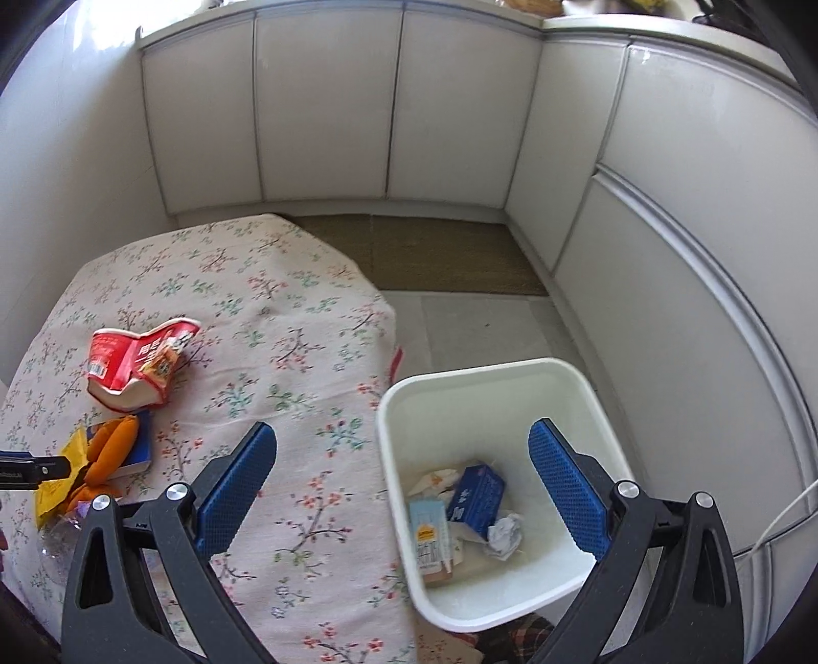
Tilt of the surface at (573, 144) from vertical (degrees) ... 0
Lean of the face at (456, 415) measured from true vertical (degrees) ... 4
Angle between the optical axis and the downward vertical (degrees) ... 42
